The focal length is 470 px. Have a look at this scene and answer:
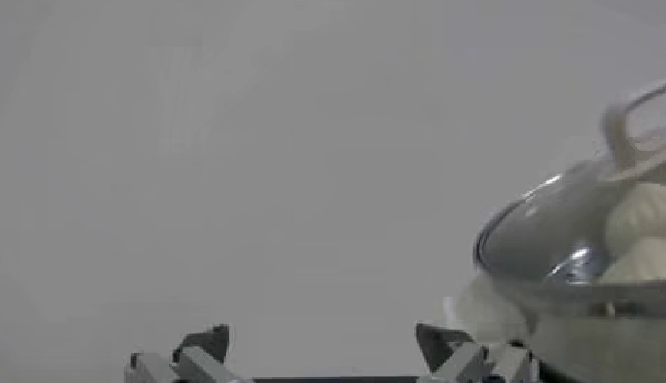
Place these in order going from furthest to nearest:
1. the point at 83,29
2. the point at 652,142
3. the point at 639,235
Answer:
the point at 83,29
the point at 652,142
the point at 639,235

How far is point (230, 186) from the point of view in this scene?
0.61m

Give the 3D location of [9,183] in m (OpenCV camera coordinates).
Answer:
(-0.448, -0.012, 0.616)

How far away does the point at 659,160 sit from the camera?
41.8 cm

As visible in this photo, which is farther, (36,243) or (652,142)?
(36,243)

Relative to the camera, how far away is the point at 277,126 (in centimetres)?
60.7

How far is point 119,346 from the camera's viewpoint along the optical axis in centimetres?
63.0

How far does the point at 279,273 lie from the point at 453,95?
1.045 feet

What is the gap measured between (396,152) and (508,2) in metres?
0.22

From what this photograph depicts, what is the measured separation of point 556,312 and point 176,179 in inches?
19.36

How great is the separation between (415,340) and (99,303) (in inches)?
17.31

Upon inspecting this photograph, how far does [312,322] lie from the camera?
0.63 m

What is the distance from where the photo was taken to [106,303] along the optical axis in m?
0.62

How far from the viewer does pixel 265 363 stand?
0.63 meters

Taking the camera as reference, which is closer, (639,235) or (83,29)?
(639,235)

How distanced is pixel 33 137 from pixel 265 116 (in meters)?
0.32

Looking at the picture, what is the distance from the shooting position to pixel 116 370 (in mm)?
633

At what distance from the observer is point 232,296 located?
62.4cm

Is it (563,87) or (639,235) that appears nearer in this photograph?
(639,235)

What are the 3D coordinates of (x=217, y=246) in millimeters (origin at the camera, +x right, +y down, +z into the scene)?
(-155, 74, 619)

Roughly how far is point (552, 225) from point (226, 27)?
440mm

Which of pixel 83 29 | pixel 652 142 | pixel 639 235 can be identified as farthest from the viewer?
pixel 83 29

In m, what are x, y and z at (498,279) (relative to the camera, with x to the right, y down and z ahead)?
(0.100, 0.054, 0.289)
